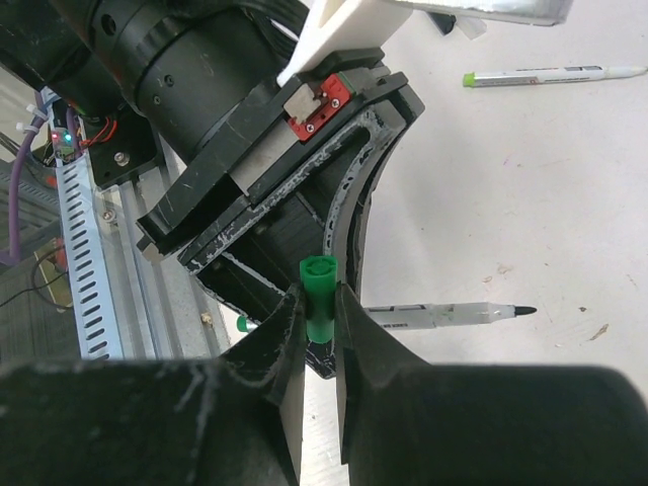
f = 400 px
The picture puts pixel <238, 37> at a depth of 0.13 m.
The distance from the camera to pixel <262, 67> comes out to 0.13 m.
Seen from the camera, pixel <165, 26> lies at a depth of 0.12 m.
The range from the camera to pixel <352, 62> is 0.11 m.
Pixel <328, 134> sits 0.11 m from the camera.
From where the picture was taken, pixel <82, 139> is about 0.40 m away.
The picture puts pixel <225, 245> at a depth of 0.14 m.
